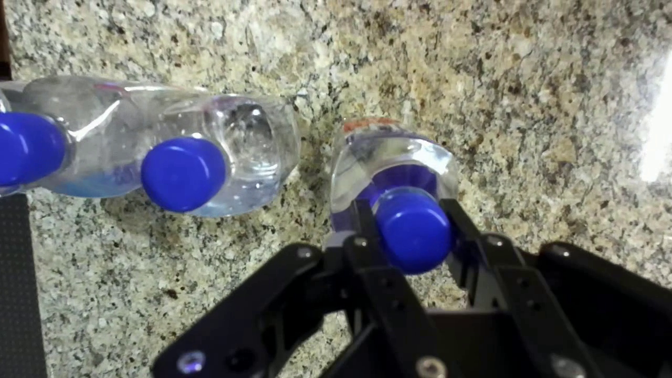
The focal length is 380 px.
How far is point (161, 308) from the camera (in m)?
0.368
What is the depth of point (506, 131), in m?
0.326
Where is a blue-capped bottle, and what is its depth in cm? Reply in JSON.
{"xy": [220, 160], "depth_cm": 16.9}
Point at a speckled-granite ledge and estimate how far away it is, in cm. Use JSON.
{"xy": [526, 80], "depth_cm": 31.6}
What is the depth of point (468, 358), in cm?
8.2
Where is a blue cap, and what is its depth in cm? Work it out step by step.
Pixel: (182, 171)
Endpoints: (183, 137), (183, 211)
Apparent span = 211 - 137 = 74 px
Real span ≈ 3.0 cm
Distance = focal length · real span / apparent span = 380 · 3.0 / 74 = 15.4 cm
